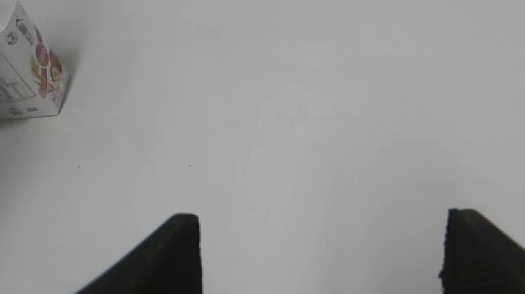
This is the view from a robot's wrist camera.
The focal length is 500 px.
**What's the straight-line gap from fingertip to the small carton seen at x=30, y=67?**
around 14.3 inches

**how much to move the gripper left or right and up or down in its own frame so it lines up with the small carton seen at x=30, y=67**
left by 8.7 inches; down by 1.3 inches

